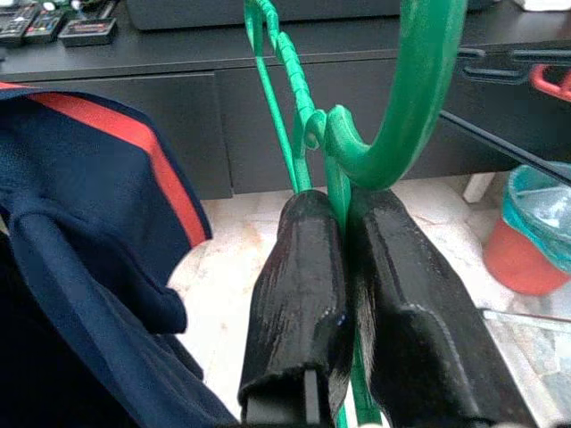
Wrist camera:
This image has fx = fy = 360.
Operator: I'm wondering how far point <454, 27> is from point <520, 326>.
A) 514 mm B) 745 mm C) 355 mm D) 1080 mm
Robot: D
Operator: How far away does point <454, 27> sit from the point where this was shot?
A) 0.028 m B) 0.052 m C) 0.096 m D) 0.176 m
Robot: B
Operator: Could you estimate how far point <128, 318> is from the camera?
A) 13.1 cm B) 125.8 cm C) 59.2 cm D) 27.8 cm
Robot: A
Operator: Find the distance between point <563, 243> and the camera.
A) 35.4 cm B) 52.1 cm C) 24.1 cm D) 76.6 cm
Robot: D
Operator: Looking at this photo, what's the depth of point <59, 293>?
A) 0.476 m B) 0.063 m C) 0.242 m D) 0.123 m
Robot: D
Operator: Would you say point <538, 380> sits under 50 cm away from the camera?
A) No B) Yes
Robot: A
